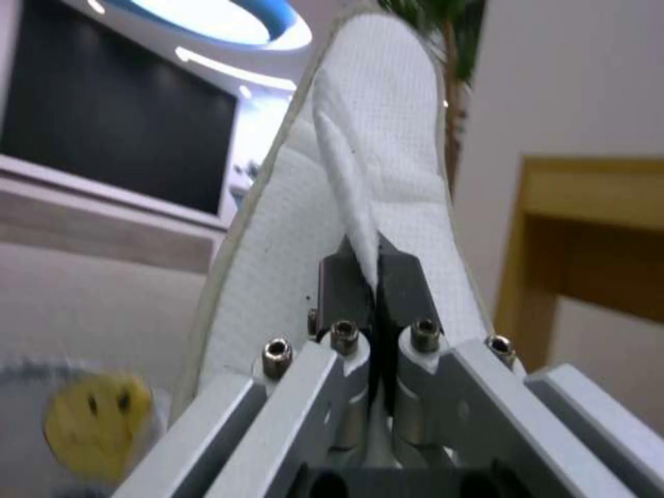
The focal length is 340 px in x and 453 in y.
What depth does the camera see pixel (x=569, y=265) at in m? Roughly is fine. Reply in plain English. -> Looking through the camera, pixel (x=569, y=265) is about 0.89m away.
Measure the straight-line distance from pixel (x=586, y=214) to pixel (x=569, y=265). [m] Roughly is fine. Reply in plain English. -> Taking depth into account, pixel (x=586, y=214) and pixel (x=569, y=265) are 0.27m apart.
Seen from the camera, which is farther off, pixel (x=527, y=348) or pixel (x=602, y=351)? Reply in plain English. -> For pixel (x=527, y=348) versus pixel (x=602, y=351), the deeper object is pixel (x=602, y=351).
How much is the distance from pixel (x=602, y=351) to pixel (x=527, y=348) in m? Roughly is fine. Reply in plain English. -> The distance separating pixel (x=602, y=351) and pixel (x=527, y=348) is roughly 0.59m.
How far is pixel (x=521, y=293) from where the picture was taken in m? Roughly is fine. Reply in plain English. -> Pixel (x=521, y=293) sits 0.72m from the camera.
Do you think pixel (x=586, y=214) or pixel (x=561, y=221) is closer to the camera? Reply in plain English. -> The nearer to the camera, of pixel (x=586, y=214) and pixel (x=561, y=221), is pixel (x=586, y=214).
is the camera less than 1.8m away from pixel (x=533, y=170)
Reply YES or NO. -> YES
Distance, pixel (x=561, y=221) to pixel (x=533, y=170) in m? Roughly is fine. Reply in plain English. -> The segment joining pixel (x=561, y=221) and pixel (x=533, y=170) has a length of 0.15m.
